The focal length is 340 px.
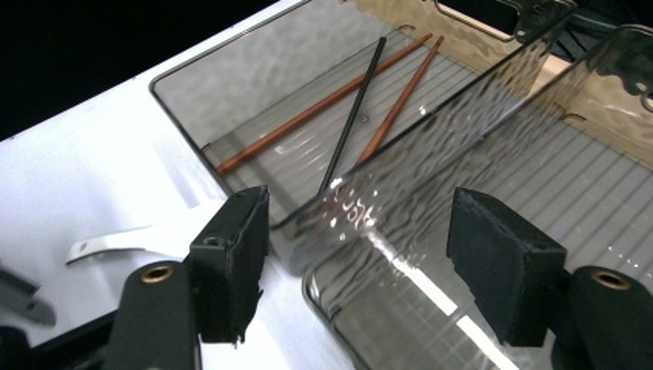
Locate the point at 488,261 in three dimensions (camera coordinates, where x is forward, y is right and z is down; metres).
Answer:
(0.081, 0.040, 0.018)

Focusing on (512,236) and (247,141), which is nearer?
(512,236)

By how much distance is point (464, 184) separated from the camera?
0.212m

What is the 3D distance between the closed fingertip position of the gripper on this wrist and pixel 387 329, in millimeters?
117

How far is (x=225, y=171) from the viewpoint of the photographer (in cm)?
27.3

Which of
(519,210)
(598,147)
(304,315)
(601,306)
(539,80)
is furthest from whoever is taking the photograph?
(539,80)

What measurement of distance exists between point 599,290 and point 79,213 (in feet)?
1.075

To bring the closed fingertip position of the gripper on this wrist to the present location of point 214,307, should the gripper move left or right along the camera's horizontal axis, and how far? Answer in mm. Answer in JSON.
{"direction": "left", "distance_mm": 32}

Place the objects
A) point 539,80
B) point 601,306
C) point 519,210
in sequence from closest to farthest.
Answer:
point 601,306 → point 519,210 → point 539,80

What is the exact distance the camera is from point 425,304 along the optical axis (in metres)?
0.201

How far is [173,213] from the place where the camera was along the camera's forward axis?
0.853 ft

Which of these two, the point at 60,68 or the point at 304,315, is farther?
the point at 60,68

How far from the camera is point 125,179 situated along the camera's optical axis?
0.285 meters

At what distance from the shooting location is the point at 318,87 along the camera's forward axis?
31.8cm

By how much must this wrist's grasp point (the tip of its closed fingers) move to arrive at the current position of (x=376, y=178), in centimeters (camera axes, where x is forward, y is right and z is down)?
(7.7, 2.0, -1.3)

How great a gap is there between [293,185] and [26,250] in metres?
0.212

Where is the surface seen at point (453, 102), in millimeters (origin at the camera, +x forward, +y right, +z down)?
(193, 74, -48)

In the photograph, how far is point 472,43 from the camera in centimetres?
30.3

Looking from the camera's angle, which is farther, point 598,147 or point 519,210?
point 598,147

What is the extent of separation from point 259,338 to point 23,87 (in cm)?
47.8

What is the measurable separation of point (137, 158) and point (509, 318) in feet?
1.017

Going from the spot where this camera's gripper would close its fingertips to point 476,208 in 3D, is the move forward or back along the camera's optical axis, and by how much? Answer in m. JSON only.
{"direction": "back", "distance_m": 0.026}

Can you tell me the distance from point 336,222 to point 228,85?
0.507ft

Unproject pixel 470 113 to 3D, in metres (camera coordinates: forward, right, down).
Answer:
(0.221, 0.096, -0.048)

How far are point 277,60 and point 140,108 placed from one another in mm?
155

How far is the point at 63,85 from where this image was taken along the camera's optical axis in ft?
1.476

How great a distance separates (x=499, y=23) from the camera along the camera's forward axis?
279mm
